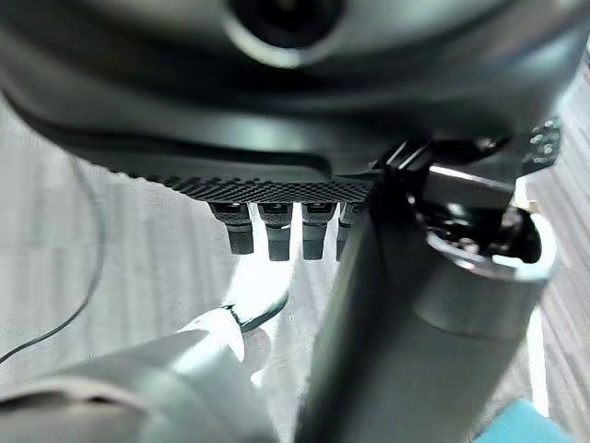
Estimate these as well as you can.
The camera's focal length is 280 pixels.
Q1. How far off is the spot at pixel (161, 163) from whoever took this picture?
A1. 6cm from the camera.

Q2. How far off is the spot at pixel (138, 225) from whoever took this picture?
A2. 57cm from the camera.

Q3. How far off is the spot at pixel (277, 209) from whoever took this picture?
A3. 13cm from the camera.

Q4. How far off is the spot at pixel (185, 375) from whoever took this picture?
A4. 11cm from the camera.

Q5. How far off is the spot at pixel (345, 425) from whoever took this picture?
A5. 8cm from the camera.

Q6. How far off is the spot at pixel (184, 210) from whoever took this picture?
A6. 59cm from the camera.

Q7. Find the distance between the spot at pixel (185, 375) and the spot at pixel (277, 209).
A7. Roughly 8cm.

